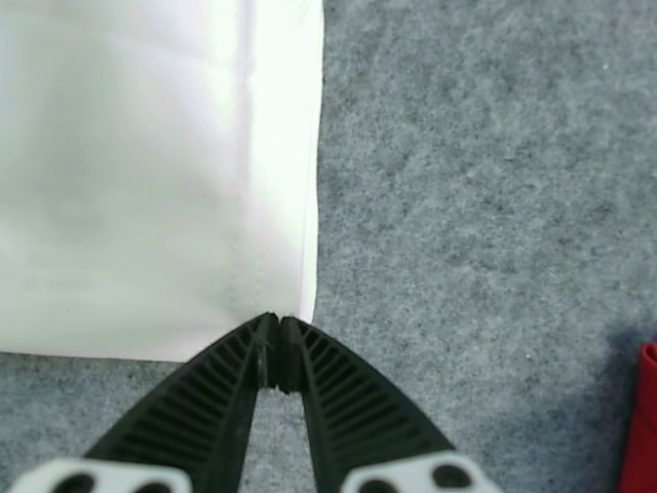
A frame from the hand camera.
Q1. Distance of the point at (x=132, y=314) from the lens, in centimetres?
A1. about 13.7 centimetres

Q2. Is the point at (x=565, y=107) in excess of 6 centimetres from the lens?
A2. yes

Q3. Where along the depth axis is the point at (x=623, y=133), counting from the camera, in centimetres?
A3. about 13.6 centimetres

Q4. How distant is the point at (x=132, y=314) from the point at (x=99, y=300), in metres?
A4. about 0.010 metres

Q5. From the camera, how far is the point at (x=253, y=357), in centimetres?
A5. about 10.5 centimetres

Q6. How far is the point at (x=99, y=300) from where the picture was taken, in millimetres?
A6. about 136 millimetres

